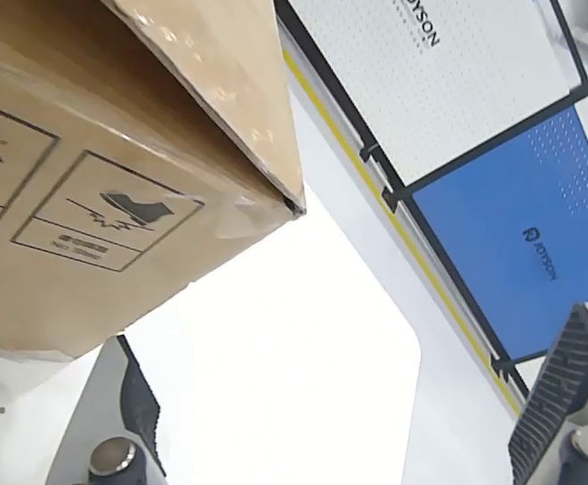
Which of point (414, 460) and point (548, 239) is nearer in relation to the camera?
point (414, 460)

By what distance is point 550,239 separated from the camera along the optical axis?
2395 millimetres

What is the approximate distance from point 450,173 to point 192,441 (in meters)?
2.429

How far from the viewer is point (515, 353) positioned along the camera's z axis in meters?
2.932

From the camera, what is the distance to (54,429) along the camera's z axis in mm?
219

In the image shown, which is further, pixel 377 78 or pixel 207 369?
pixel 377 78

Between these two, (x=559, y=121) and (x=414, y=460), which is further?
(x=559, y=121)

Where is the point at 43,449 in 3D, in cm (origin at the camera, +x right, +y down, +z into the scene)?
(-12.0, 10.0, 21.2)

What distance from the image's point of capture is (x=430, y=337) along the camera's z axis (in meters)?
2.177

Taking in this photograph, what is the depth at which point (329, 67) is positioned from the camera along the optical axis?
7.922 feet

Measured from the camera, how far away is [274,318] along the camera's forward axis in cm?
36.8

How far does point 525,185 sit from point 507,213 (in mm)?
203

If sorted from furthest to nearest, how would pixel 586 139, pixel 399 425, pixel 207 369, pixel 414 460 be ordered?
pixel 586 139, pixel 414 460, pixel 399 425, pixel 207 369

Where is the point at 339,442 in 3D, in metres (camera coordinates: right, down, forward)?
(0.035, 0.180, 0.360)

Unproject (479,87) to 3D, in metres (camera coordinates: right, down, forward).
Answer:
(0.927, -0.787, 2.175)

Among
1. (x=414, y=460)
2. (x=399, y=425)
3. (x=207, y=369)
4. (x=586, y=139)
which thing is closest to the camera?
(x=207, y=369)

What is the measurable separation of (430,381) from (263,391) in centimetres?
186.8

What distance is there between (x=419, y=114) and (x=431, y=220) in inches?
26.24

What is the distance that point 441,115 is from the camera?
2313 millimetres

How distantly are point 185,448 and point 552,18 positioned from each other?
242.4 cm

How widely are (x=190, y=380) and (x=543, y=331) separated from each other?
305.9cm

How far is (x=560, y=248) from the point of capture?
2391mm

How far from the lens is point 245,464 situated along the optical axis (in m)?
0.284
